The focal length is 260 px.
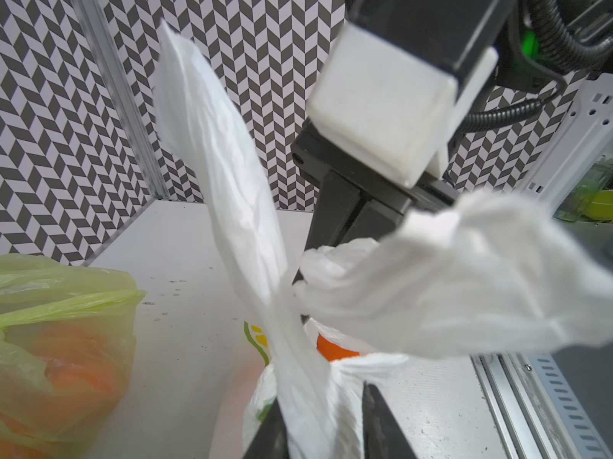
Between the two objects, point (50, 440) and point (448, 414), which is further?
point (448, 414)

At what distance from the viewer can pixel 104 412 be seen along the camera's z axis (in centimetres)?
29.3

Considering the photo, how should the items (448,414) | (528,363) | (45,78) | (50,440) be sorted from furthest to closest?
(45,78), (528,363), (448,414), (50,440)

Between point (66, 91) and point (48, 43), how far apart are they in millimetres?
65

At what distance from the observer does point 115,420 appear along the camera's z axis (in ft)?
1.02

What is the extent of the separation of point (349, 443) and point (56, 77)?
0.67 metres

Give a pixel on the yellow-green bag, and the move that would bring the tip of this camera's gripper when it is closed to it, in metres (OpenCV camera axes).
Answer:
[25, 318], offset (-0.272, 0.024, 0.158)

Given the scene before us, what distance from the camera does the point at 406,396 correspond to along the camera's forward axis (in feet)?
1.11

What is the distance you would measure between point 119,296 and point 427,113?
37.3cm

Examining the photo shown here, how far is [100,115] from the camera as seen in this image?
554 millimetres

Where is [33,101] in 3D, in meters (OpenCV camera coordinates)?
(-0.434, -0.189, 0.437)

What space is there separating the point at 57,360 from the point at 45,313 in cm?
4.6

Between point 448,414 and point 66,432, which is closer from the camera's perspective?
point 66,432

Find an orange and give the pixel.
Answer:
(332,349)

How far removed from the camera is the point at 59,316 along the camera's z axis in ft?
0.88

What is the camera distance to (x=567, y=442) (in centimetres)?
29.5

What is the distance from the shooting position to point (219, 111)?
80 mm

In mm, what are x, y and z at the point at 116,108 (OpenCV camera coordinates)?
(-412, -244, 587)

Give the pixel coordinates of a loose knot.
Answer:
(292, 290)

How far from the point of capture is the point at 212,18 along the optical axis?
0.52 meters
